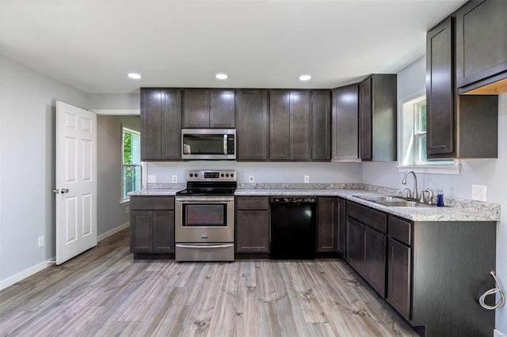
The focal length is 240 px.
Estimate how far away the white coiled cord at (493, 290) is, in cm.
168.8
